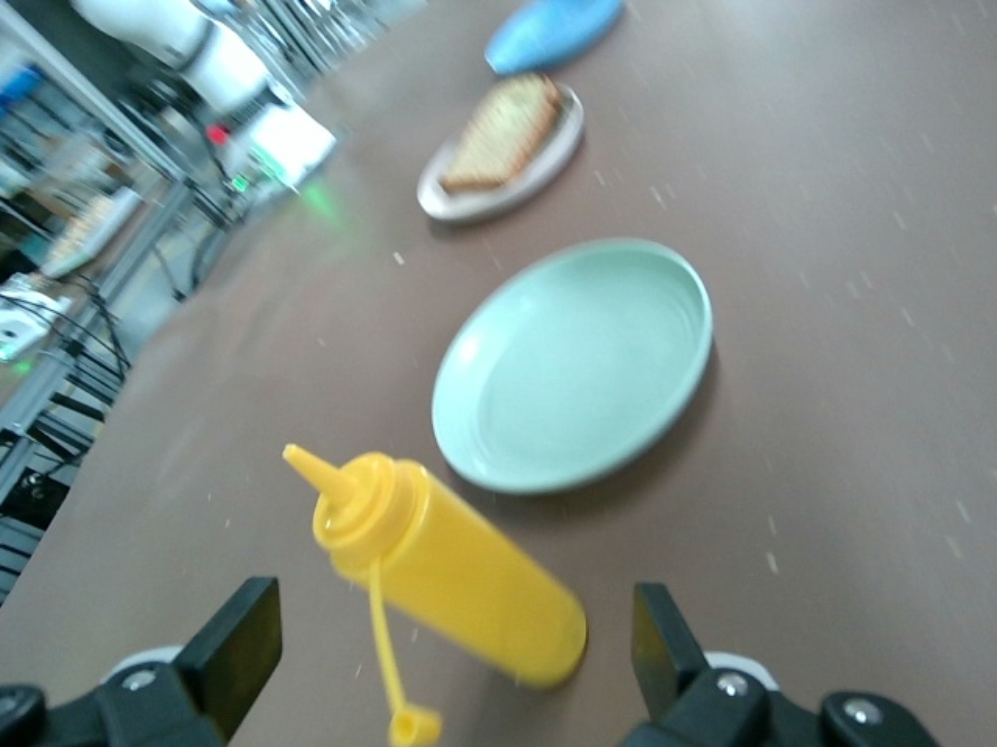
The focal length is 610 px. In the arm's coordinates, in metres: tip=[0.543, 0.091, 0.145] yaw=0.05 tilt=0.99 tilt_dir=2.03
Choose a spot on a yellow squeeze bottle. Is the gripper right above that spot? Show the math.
Yellow squeeze bottle: pixel (396, 533)
Where the gripper would land: (658, 717)
Error right in the image ≈ -0.034 m
Error up in the image ≈ 0.034 m
Image right, in the arm's axes = (cos(yaw), sin(yaw)) = (cos(0.05), sin(0.05)) = (0.999, 0.050)
Image up, in the arm's axes = (-sin(yaw), cos(yaw)) = (-0.050, 0.999)
Move = error right * image right + error up * image up = -0.034 * (0.999, 0.050) + 0.034 * (-0.050, 0.999) = (-0.036, 0.032) m
Goal = tip + move = (0.543, 0.091) + (-0.036, 0.032) = (0.507, 0.123) m
Length of the move = sqrt((-0.036)^2 + 0.032^2) = 0.048 m
Lined up (within 0.02 m)? 0.048 >= 0.02, so no
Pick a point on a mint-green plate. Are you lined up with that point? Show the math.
Mint-green plate: pixel (583, 357)
Where the gripper would land: (658, 717)
Error right in the image ≈ -0.008 m
Error up in the image ≈ 0.222 m
Image right, in the arm's axes = (cos(yaw), sin(yaw)) = (cos(0.05), sin(0.05)) = (0.999, 0.050)
Image up, in the arm's axes = (-sin(yaw), cos(yaw)) = (-0.050, 0.999)
Move = error right * image right + error up * image up = -0.008 * (0.999, 0.050) + 0.222 * (-0.050, 0.999) = (-0.019, 0.221) m
Goal = tip + move = (0.543, 0.091) + (-0.019, 0.221) = (0.524, 0.312) m
Length of the move = sqrt((-0.019)^2 + 0.221^2) = 0.222 m
Lined up (within 0.02 m)? 0.222 >= 0.02, so no
